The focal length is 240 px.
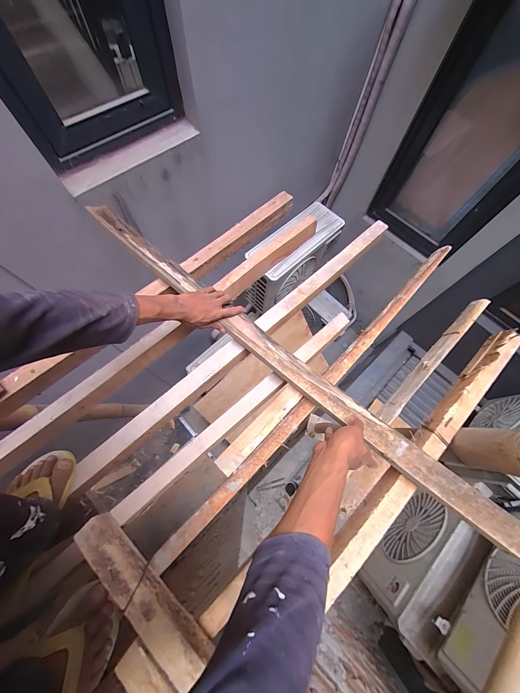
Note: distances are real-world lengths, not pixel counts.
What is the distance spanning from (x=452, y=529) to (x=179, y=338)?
1503 millimetres

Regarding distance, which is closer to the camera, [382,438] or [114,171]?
[382,438]

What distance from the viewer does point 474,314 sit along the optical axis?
0.681m

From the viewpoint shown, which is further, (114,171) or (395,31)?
(395,31)

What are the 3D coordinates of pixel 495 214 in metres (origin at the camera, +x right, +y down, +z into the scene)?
(1.293, -0.722, 1.341)

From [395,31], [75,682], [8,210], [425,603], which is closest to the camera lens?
[75,682]

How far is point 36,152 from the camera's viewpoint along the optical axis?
58.8 cm

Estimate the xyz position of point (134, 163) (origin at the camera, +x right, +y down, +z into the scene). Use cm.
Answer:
(-41.1, -60.2, 80.2)

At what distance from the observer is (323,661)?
0.812 meters

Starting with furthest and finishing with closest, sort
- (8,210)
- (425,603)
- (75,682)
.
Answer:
(425,603) > (8,210) > (75,682)

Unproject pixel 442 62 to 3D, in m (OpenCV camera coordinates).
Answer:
(0.884, -1.376, 1.182)

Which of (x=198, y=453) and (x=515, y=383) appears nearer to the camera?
(x=198, y=453)

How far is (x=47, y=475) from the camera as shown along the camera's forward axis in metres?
0.427

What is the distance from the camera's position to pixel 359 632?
146.6 cm

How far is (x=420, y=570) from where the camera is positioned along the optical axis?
3.662 ft

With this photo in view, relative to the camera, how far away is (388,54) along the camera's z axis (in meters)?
1.242

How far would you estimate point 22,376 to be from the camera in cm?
51.9

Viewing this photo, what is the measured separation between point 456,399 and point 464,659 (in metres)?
0.999

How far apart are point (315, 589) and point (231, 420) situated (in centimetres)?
31.2

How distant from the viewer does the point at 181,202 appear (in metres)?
1.056

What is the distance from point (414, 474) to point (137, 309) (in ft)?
1.794

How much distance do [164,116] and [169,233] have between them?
17.19 inches

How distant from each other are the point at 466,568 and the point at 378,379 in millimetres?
1246
